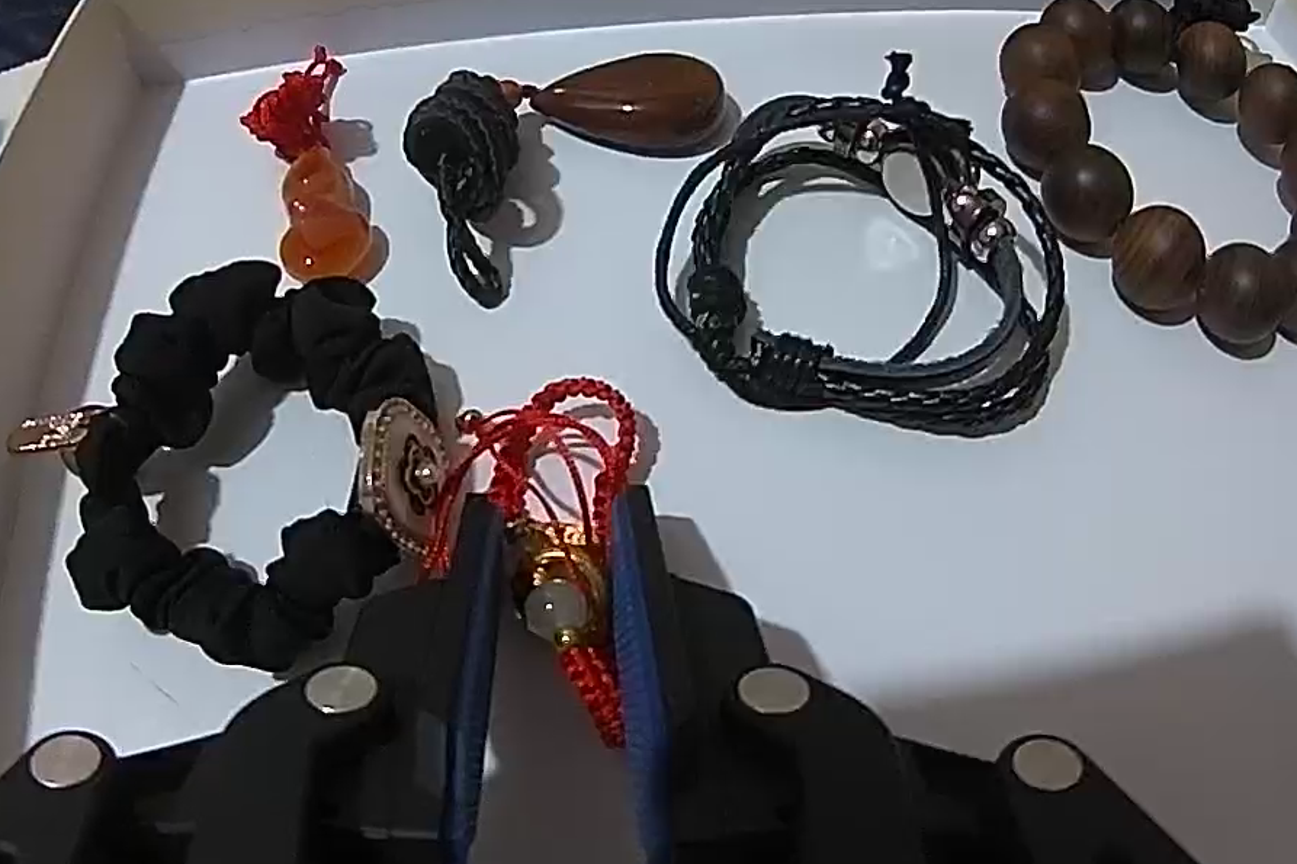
Q1. The black scrunchie is the goal; which way does the brown teardrop pendant move relative to the camera: farther or closer?
A1. closer

Q2. Keeping the brown teardrop pendant where it is, which way must the black scrunchie be moved to reach it, right or left?
A2. right

Q3. The brown teardrop pendant is where the orange gourd charm has to end up. Which way does it move, left or right?
A3. right

Q4. If someone slid the orange gourd charm over to the black scrunchie, would it travel up or down in the frame?
A4. down

Q5. To bring the brown teardrop pendant over to the black scrunchie, does the robot need to move it down or up in the image?
A5. down

